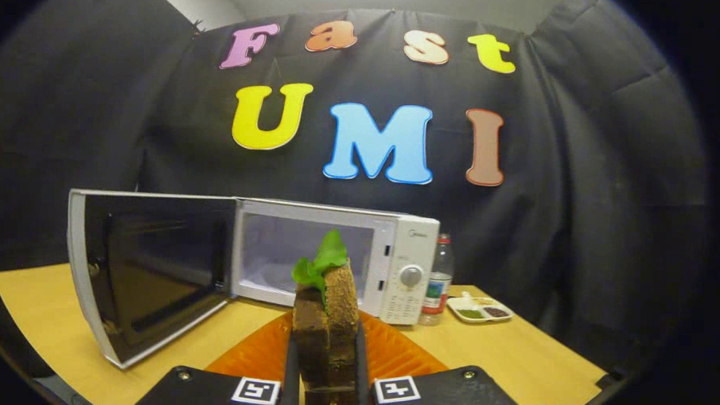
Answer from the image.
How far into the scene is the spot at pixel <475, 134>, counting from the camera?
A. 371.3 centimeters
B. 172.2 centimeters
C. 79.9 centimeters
C

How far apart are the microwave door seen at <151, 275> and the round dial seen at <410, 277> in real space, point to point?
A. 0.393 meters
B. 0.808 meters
A

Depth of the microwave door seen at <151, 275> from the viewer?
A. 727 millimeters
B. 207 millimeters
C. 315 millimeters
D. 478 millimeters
B

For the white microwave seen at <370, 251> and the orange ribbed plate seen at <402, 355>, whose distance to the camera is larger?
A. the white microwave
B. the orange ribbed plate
A

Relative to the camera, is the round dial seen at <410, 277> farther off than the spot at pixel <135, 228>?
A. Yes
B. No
A

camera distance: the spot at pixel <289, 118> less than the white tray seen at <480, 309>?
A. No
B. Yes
A

